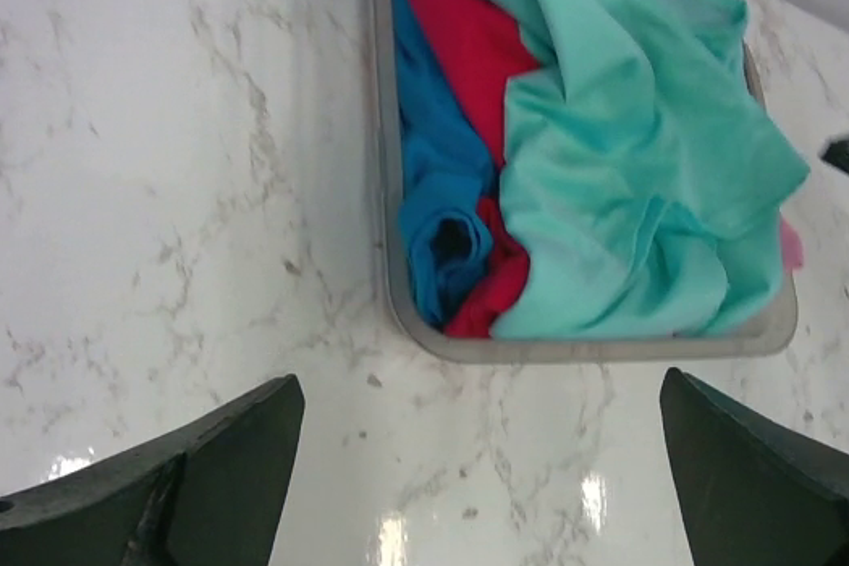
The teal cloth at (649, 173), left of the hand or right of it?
Right
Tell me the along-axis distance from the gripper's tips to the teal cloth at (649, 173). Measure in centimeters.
Approx. 27.8 cm
